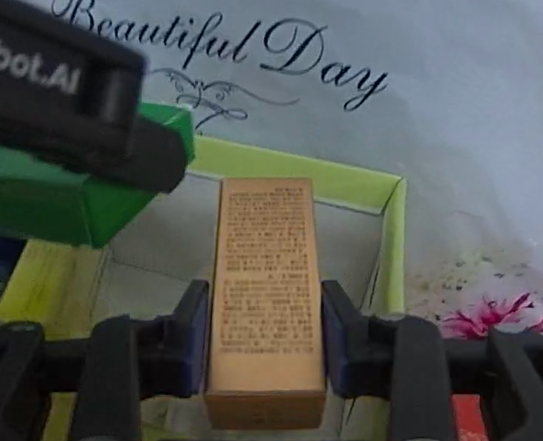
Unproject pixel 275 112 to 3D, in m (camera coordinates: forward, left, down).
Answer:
(0.249, -0.002, -0.049)

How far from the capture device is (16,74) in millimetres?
72

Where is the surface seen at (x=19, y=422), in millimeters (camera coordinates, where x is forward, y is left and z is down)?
(69, 35, 30)

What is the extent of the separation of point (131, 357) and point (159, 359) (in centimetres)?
1.3

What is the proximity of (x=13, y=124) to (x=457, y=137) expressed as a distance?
0.192 m

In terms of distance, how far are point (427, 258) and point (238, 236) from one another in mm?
148

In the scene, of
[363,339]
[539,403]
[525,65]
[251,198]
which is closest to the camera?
[539,403]

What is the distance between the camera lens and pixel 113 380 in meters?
0.075

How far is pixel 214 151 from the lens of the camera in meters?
0.254

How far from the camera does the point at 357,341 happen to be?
102 millimetres

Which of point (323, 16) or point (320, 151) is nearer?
point (323, 16)

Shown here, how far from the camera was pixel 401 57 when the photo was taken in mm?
212

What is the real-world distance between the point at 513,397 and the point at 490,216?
0.184 metres

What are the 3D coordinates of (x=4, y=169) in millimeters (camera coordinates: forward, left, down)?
(141, 75, -13)

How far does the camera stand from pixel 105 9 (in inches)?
9.64

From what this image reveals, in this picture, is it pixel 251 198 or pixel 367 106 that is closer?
pixel 251 198

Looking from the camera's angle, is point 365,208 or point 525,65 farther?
point 365,208

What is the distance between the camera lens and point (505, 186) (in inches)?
9.06

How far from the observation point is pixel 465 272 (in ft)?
0.869

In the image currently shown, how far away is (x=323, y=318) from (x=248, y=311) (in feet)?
0.058

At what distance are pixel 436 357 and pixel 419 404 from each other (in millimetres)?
15

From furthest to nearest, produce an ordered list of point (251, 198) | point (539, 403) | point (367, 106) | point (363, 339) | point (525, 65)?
1. point (367, 106)
2. point (525, 65)
3. point (251, 198)
4. point (363, 339)
5. point (539, 403)

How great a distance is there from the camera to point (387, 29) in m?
0.208
